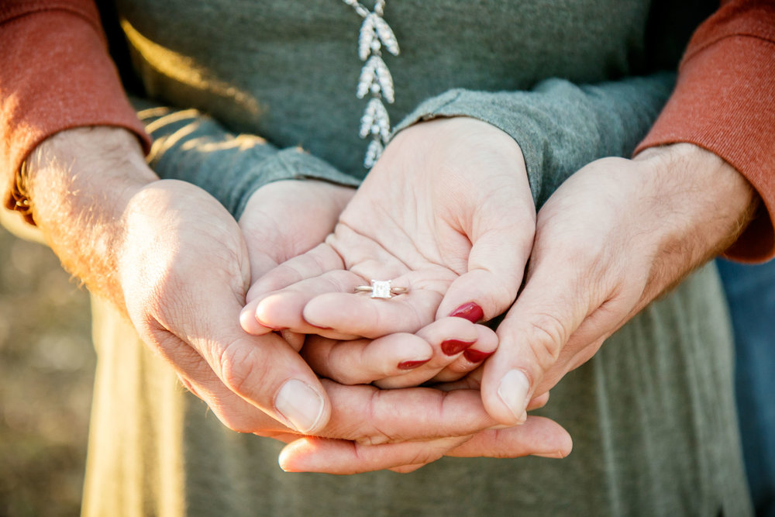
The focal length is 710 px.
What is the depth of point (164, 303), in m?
0.252
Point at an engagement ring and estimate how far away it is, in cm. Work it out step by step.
Position in the image: (381, 289)
Opposite edges: (356, 287), (408, 291)
Size in the image = √((408 - 356)² + (291 - 287)²) = 52 px
Physical size ≈ 2.1 cm
Depth = focal length × physical size / size in the image = 710 × 2.1 / 52 = 28.7 cm
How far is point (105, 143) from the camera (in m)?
0.322
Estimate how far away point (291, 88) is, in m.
0.360
